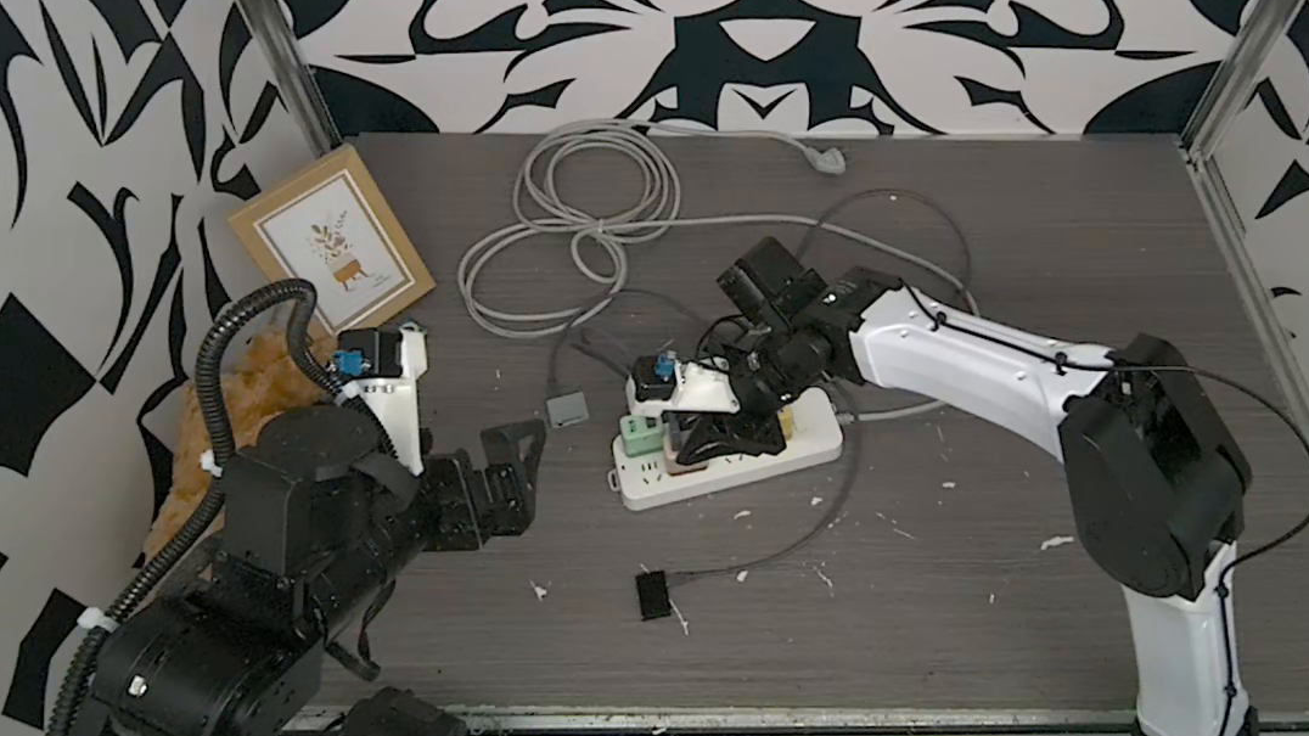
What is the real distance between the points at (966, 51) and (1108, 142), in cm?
25.6
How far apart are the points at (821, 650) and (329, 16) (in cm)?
90.1
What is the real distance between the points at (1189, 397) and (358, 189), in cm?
81.2
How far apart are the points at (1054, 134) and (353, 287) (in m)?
0.924
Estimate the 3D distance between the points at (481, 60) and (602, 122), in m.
0.178
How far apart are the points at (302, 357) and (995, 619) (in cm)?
65.7
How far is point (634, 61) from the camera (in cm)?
116.6
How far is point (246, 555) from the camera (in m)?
0.446
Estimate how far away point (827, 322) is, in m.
0.672
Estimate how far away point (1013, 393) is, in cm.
56.2
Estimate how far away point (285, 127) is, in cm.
118.1
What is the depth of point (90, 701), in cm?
41.3
